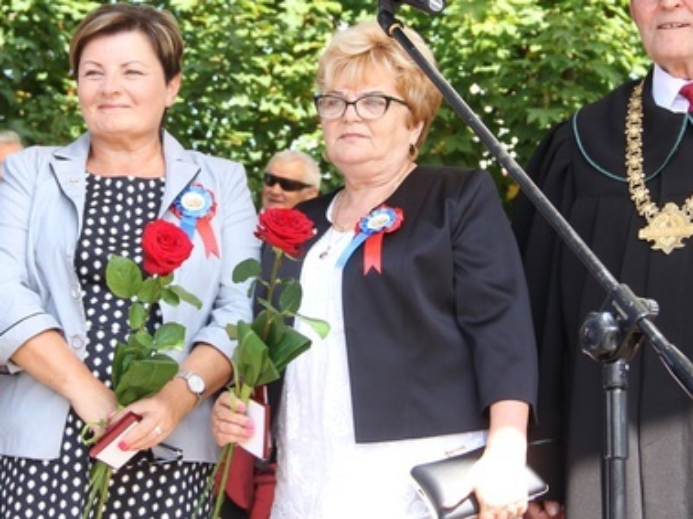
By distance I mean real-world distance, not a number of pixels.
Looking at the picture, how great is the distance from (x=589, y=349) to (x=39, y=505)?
4.85 feet

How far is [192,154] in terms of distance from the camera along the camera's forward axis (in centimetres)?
466

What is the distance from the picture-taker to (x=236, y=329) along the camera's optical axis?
405 cm

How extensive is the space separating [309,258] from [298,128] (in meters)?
7.50

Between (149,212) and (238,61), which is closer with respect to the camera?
(149,212)

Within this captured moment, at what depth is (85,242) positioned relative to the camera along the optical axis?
4.32m

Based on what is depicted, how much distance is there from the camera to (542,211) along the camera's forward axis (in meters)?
3.59

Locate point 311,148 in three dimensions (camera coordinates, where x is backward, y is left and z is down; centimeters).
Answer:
(-1137, 24, -77)

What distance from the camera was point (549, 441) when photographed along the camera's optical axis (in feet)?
14.9

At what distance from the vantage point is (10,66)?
10.7 m

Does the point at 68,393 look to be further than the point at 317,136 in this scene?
No

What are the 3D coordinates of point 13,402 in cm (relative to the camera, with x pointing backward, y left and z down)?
(-418, 85, 37)

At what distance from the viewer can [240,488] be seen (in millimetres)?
5931

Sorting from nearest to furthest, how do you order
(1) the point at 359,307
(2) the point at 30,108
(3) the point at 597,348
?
1. (3) the point at 597,348
2. (1) the point at 359,307
3. (2) the point at 30,108

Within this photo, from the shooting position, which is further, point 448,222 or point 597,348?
point 448,222

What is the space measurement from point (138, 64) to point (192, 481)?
1.12 m

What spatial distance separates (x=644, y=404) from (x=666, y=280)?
13.5 inches

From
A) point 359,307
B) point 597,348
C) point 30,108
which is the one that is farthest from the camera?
point 30,108

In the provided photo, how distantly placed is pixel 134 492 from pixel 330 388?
57 centimetres

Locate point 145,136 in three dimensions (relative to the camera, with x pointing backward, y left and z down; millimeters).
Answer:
(-4469, 552, -339)

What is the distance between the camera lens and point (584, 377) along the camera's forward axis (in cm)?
450

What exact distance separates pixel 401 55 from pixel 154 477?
128cm

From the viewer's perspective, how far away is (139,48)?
4.41m
